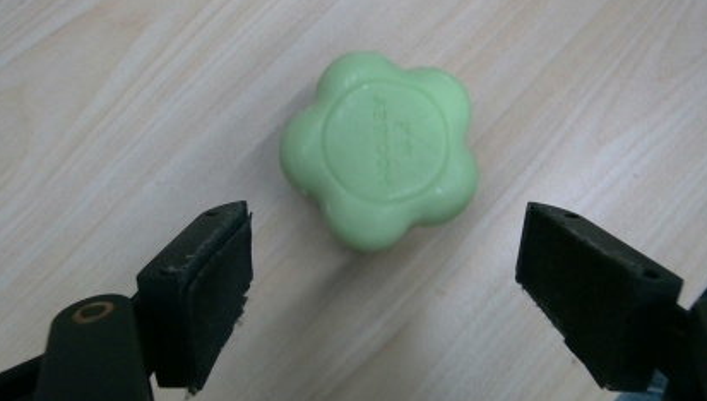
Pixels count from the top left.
The estimated depth of pixel (264,132) from the camera is 0.147 m.
Relative to the camera, pixel (96,77) sits at a depth of 0.147 m.
The estimated distance from pixel (96,77) to pixel (264,132) is 0.071 m.
Of pixel (19,35) and pixel (392,242), the one nearer the lens is pixel (392,242).
